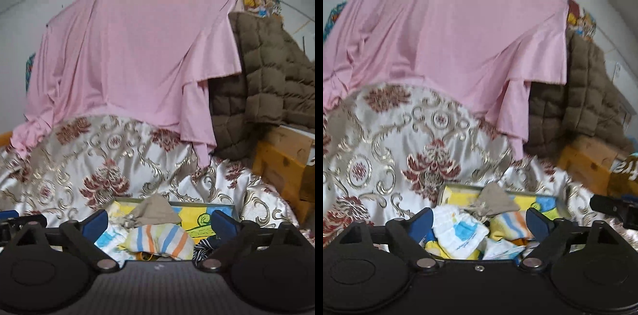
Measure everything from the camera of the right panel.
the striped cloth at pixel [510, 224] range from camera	326 mm
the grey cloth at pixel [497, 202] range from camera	435 mm
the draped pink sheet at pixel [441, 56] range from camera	786 mm
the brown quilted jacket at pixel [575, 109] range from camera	603 mm
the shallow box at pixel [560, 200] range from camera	507 mm
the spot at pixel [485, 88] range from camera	891 mm
